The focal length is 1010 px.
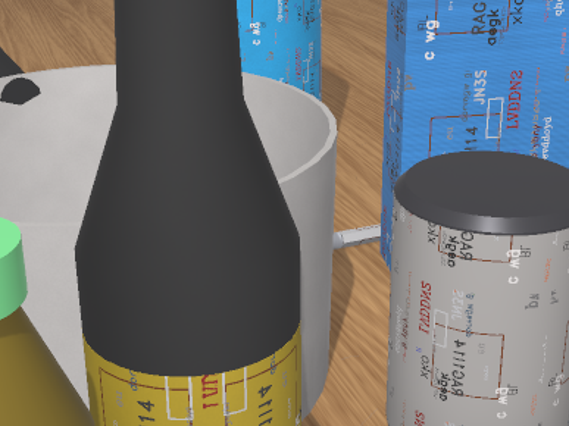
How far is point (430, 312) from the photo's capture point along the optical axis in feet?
1.22

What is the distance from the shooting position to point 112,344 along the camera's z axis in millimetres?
255

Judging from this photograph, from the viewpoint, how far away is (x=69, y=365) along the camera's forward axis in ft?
1.18

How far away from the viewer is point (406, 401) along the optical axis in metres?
0.40

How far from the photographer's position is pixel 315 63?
0.59m

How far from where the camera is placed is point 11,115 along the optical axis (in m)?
0.50

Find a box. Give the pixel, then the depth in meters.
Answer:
(484,47), 0.491 meters

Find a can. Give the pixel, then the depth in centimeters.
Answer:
[487, 310], 36.0 centimeters

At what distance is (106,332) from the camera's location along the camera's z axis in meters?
0.26
